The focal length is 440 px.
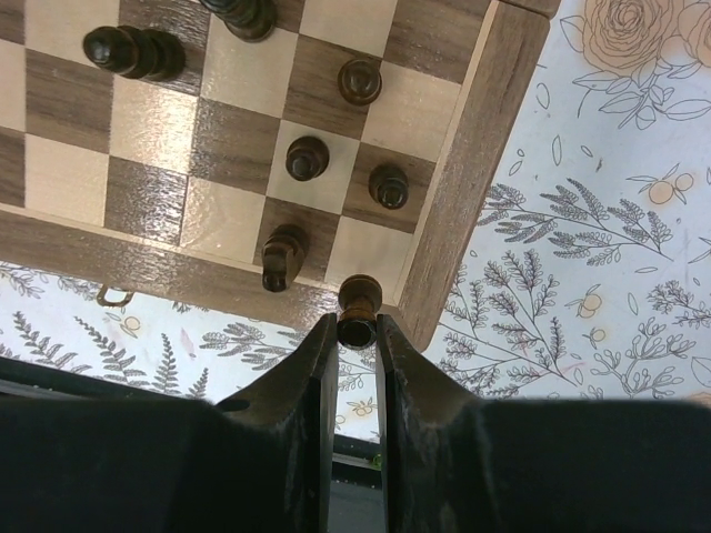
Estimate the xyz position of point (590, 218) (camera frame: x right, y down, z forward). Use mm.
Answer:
(109, -25, 205)

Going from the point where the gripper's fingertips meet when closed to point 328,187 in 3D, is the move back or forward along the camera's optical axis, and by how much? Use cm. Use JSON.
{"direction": "forward", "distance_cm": 2.2}

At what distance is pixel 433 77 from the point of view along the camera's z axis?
15.8 cm

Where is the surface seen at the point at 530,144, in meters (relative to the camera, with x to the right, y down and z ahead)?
(0.076, -0.056, 0.192)

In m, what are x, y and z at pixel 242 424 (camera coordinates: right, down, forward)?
(-0.011, 0.015, 0.042)

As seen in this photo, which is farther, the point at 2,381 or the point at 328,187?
the point at 2,381

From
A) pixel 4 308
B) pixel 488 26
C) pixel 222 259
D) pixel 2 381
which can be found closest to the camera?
pixel 488 26

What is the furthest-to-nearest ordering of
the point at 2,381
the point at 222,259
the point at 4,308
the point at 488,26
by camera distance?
the point at 2,381 > the point at 4,308 > the point at 222,259 > the point at 488,26

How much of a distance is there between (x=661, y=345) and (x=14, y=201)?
311 millimetres

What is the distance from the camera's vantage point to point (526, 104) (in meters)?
0.19

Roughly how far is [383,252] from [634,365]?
0.16 metres

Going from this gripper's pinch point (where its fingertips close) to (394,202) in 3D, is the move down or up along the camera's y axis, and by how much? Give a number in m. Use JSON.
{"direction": "up", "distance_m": 0.043}

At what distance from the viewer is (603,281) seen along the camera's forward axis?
0.710 ft

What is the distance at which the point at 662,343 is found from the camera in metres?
0.23

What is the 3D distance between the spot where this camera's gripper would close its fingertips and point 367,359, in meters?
0.08

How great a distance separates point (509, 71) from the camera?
15.8 centimetres

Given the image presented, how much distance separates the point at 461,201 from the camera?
0.17m

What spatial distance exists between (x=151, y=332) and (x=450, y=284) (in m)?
0.15

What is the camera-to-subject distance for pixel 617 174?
0.20 meters

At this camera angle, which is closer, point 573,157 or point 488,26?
point 488,26

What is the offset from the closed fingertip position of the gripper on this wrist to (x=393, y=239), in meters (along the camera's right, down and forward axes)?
(0.016, -0.032, 0.031)

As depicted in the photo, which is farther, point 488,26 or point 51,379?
point 51,379

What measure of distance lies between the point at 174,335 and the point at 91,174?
0.291 ft

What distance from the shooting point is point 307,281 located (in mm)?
186

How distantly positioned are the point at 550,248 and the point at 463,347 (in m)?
0.07

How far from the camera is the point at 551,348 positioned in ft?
0.75

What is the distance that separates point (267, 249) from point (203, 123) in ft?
0.19
